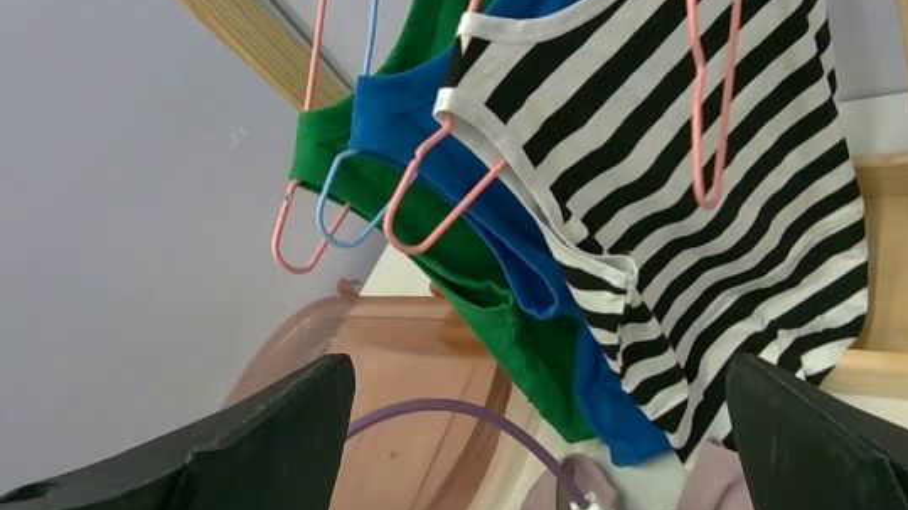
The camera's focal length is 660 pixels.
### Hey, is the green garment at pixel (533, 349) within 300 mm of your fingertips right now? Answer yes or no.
no

